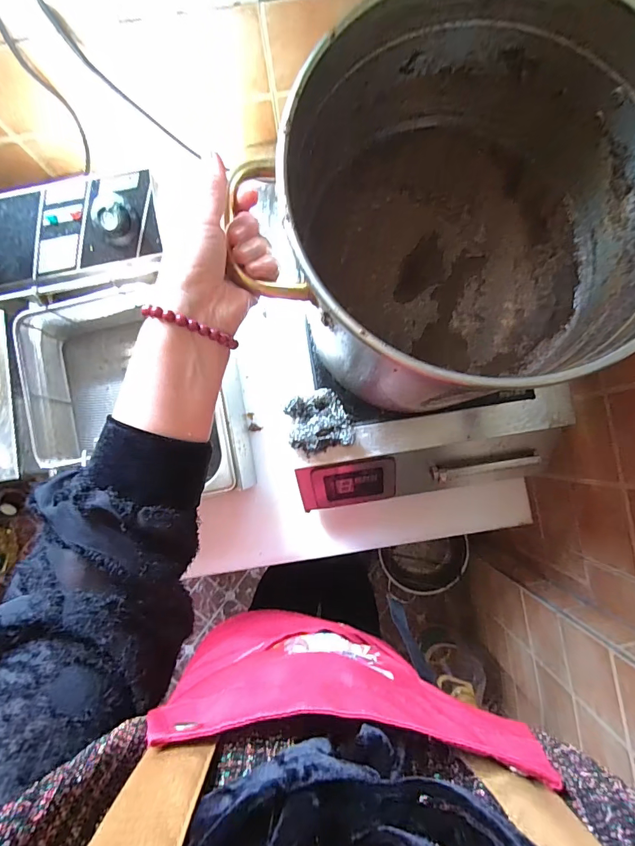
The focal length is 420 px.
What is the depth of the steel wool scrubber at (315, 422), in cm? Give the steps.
Endpoints: (288, 441), (353, 422)
Actual span ≈ 9.2 cm
Apparent span = √((353 − 288)² + (441 − 422)²) = 68 px
Distance from the camera = focal length × actual span / apparent span = 420 × 9.2 / 68 = 56.8 cm
